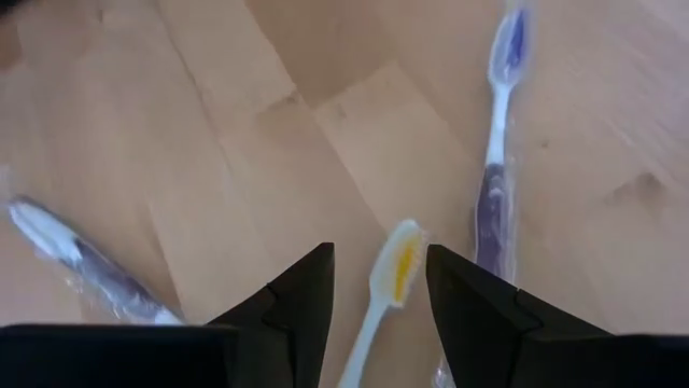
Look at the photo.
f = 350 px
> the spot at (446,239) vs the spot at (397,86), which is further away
the spot at (397,86)
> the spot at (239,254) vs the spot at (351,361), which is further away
the spot at (239,254)
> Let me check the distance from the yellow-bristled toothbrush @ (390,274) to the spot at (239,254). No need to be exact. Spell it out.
seven centimetres
